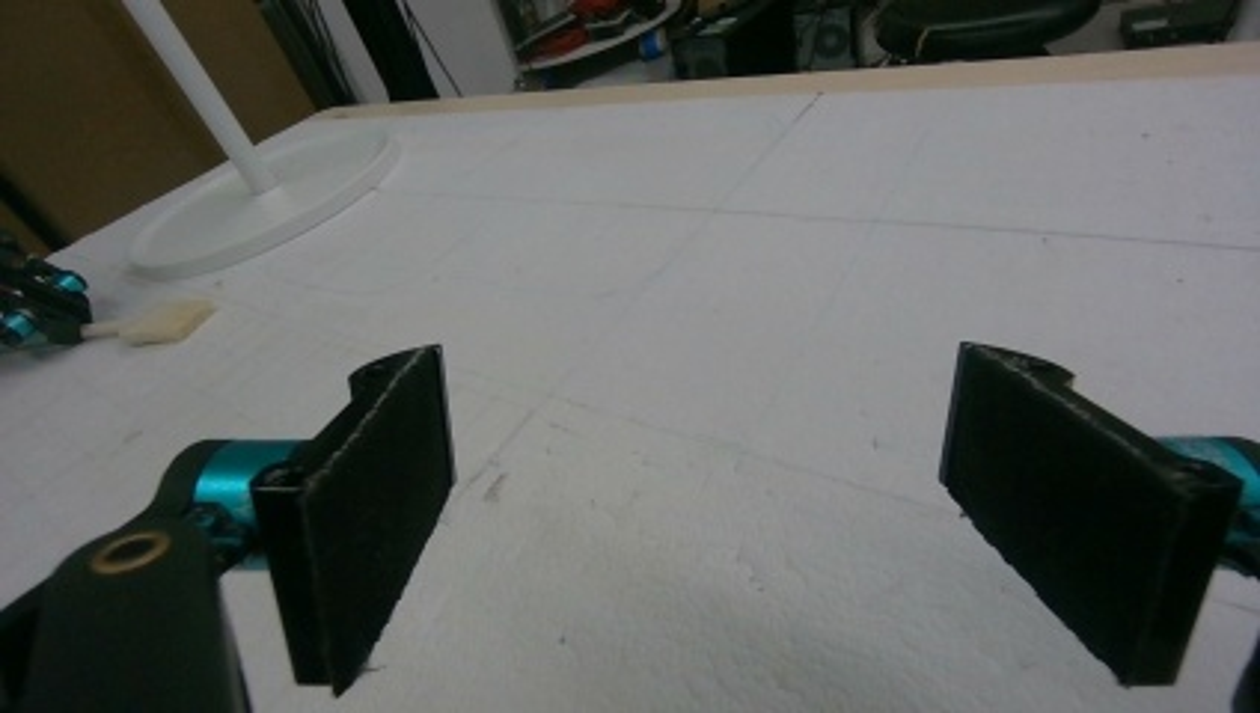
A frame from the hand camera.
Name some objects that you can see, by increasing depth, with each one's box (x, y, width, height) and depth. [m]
1. white round stand: [131, 134, 270, 145]; 0.458 m
2. brown cardboard box: [0, 0, 312, 238]; 1.570 m

